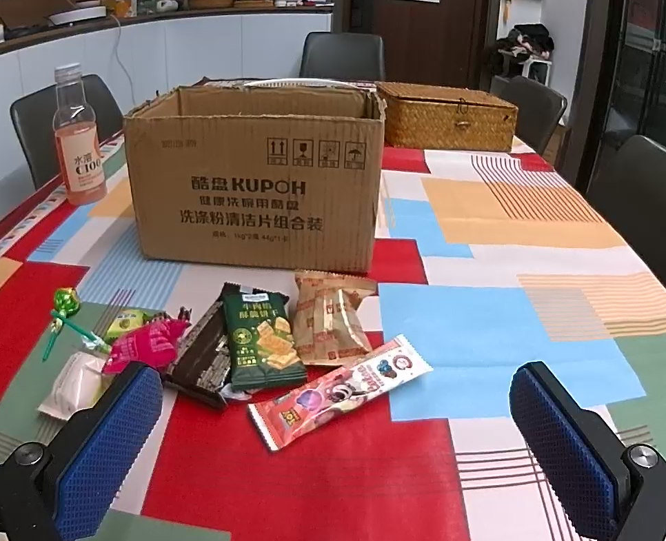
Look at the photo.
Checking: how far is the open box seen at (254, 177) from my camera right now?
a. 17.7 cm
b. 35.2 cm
b.
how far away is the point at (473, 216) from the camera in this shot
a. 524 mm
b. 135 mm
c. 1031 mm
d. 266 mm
a.
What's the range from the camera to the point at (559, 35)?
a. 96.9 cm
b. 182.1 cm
b.
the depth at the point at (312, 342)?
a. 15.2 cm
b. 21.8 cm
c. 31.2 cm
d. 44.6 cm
c.
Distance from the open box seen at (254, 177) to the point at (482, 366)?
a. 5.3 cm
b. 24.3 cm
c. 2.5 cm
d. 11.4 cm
b.
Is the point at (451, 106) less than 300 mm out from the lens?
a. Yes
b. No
b.
